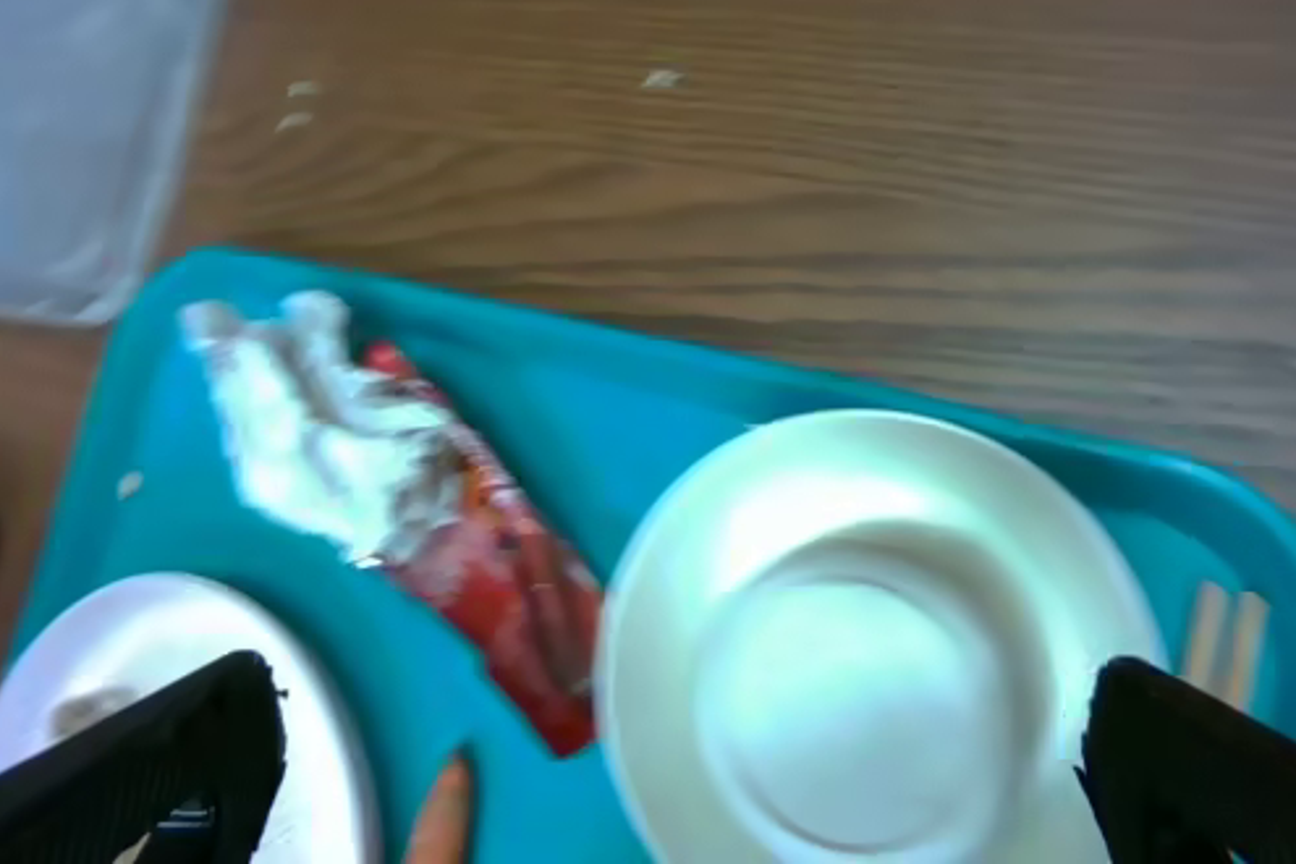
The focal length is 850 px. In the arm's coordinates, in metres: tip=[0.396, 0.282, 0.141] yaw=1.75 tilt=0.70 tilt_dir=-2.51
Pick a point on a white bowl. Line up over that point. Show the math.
White bowl: at (1001, 574)
Spot straight below the gripper: (838, 628)
Error right in the picture ≈ 0.035 m
Error up in the picture ≈ 0.012 m
Picture right, in the arm's axes = (cos(yaw), sin(yaw)) = (cos(1.75), sin(1.75)) = (-0.178, 0.984)
Picture up, in the arm's axes = (-sin(yaw), cos(yaw)) = (-0.984, -0.178)
Move = error right × picture right + error up × picture up = 0.035 × (-0.178, 0.984) + 0.012 × (-0.984, -0.178) = (-0.018, 0.032) m
Target = tip + move = (0.396, 0.282) + (-0.018, 0.032) = (0.378, 0.314) m
Distance to move = √((-0.018)² + 0.032²) = 0.037 m
Already lined up (within 0.02 m)? 0.037 ≥ 0.02, so no
